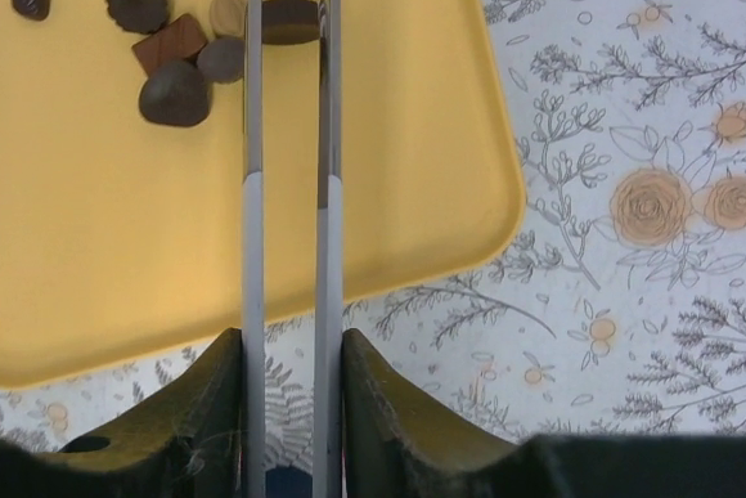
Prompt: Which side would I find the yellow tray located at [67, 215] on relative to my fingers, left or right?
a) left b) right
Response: a

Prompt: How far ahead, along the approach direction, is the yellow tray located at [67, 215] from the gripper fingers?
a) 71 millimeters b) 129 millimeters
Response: b

